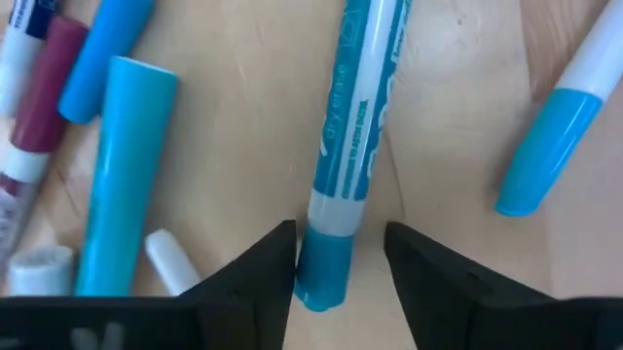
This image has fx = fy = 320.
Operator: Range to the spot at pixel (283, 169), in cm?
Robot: Depth: 9.5 centimetres.
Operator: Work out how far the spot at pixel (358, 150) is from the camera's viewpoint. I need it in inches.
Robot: Maybe 3.0 inches.
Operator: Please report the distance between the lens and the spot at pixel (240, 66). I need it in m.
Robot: 0.089 metres.
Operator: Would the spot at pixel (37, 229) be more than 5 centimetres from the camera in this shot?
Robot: Yep
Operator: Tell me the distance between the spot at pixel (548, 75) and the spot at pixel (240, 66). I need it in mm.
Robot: ~83 millimetres
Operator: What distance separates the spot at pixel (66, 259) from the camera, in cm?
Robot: Close to 10.6 centimetres.
